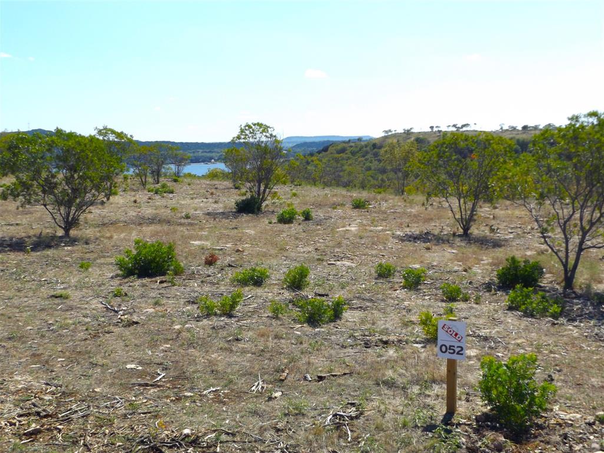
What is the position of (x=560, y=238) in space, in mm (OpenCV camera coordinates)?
(7900, 378, 14036)

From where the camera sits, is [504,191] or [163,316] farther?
[504,191]

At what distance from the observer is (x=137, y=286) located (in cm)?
896

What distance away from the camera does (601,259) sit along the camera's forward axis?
1118cm

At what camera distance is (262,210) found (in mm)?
20515

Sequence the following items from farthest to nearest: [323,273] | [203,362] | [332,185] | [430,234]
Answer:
1. [332,185]
2. [430,234]
3. [323,273]
4. [203,362]

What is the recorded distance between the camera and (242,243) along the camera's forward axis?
13468mm

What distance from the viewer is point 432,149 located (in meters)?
15.4

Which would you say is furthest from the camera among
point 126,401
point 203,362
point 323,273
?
point 323,273

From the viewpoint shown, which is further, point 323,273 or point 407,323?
point 323,273

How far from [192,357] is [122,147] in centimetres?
1764

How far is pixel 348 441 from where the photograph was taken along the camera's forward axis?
4.02 metres

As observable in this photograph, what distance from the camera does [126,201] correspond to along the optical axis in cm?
2240

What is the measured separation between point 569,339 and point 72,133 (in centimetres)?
1321

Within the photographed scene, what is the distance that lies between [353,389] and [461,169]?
1173 cm

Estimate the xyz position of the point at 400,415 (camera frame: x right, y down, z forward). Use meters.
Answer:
(0.95, 1.82, 4.42)

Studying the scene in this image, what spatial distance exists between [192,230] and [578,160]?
1129cm

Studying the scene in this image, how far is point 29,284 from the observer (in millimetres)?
9028

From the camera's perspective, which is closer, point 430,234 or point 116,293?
point 116,293

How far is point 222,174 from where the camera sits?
3353cm

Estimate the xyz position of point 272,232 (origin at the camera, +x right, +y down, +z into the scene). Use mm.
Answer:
(-975, 214, 15179)

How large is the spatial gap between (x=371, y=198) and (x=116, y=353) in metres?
19.4

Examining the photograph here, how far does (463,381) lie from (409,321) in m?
2.04
